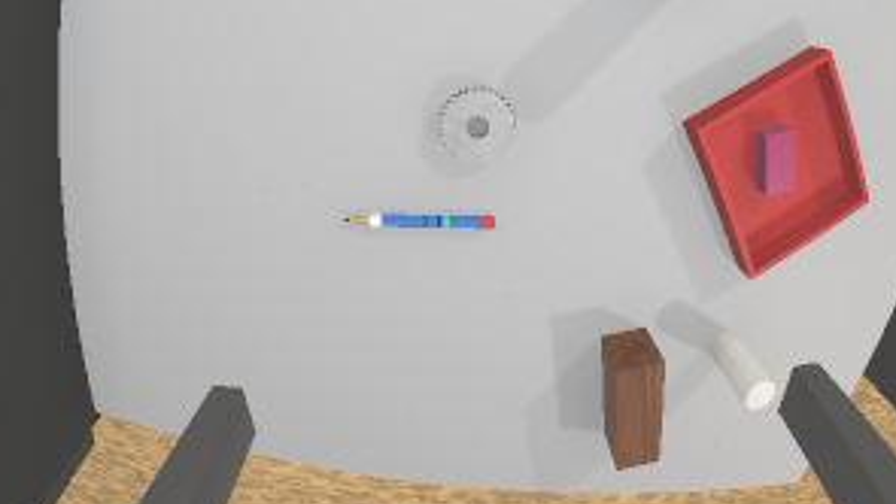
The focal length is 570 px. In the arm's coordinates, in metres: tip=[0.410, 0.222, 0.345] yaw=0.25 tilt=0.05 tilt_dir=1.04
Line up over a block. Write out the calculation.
Block: pixel (776, 159)
Going straight down, the gripper lands at: (466, 110)
Offset right in the picture ≈ 0.212 m
Offset up in the picture ≈ -0.034 m
Picture right, in the arm's axes = (cos(yaw), sin(yaw)) = (cos(0.25), sin(0.25)) = (0.969, 0.247)
Picture up, in the arm's axes = (-sin(yaw), cos(yaw)) = (-0.247, 0.969)
Move = offset right × picture right + offset up × picture up = 0.212 × (0.969, 0.247) + (-0.034) × (-0.247, 0.969) = (0.214, 0.019) m
Target = tip + move = (0.410, 0.222) + (0.214, 0.019) = (0.624, 0.241) m
Distance to move = √(0.214² + 0.019²) = 0.215 m
Lined up to begin with (within 0.02 m)? 0.215 ≥ 0.02, so no
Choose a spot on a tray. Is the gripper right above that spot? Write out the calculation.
Tray: pixel (818, 159)
Going straight down, the gripper lands at: (466, 110)
Offset right in the picture ≈ 0.265 m
Offset up in the picture ≈ -0.039 m
Picture right, in the arm's axes = (cos(yaw), sin(yaw)) = (cos(0.25), sin(0.25)) = (0.969, 0.247)
Picture up, in the arm's axes = (-sin(yaw), cos(yaw)) = (-0.247, 0.969)
Move = offset right × picture right + offset up × picture up = 0.265 × (0.969, 0.247) + (-0.039) × (-0.247, 0.969) = (0.266, 0.028) m
Target = tip + move = (0.410, 0.222) + (0.266, 0.028) = (0.676, 0.250) m
Distance to move = √(0.266² + 0.028²) = 0.267 m
Lined up (within 0.02 m)? 0.267 ≥ 0.02, so no
